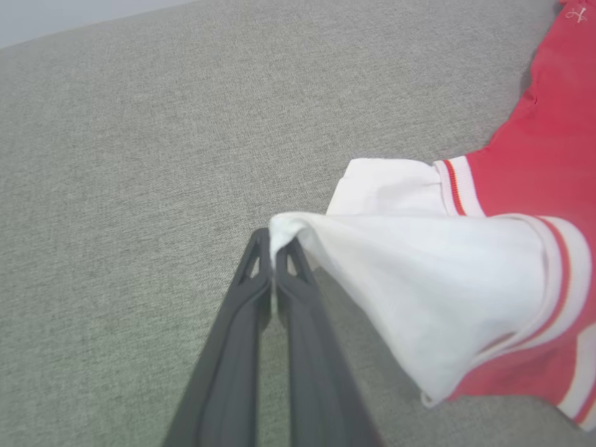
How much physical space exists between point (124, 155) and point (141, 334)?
114 millimetres

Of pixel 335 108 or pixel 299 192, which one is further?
pixel 335 108

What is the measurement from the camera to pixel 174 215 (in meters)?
0.164

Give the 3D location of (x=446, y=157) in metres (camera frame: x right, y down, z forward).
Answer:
(0.087, -0.039, 0.178)

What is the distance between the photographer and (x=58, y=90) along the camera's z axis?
23.2cm

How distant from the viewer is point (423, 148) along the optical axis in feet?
0.596

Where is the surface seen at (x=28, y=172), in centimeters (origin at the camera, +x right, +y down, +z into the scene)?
(-17.5, -3.3, 18.6)

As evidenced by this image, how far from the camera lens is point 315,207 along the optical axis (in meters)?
0.164

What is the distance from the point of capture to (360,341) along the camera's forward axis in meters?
0.137

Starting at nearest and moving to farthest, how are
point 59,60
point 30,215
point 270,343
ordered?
point 270,343 → point 30,215 → point 59,60

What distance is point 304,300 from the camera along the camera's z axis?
2.85 inches

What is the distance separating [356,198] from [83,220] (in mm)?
151

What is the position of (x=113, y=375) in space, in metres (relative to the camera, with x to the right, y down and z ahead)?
(-0.081, 0.067, 0.130)

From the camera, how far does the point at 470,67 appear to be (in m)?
0.218

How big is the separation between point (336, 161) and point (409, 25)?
16.8 centimetres

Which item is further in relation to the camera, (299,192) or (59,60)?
(59,60)

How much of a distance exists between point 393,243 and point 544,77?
0.201 meters

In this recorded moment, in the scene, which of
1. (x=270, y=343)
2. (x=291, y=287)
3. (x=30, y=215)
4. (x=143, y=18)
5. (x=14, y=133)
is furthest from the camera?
(x=143, y=18)

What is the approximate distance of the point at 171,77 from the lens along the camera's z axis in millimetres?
229

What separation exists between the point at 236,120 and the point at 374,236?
0.462 ft

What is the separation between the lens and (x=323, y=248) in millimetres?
97

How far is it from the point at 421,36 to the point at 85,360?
31.1cm

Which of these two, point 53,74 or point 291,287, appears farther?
point 53,74
